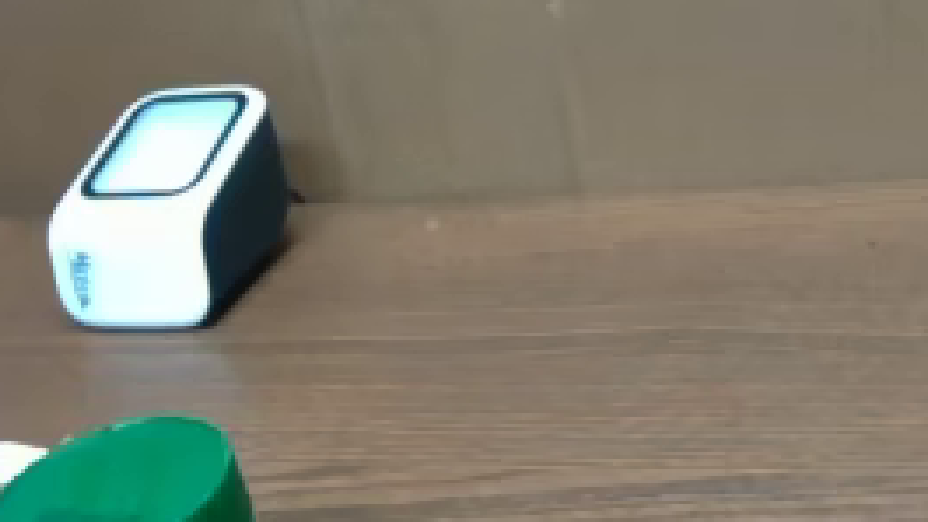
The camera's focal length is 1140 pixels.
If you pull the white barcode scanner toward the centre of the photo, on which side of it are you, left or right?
right

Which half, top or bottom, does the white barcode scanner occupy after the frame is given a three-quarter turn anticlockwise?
top

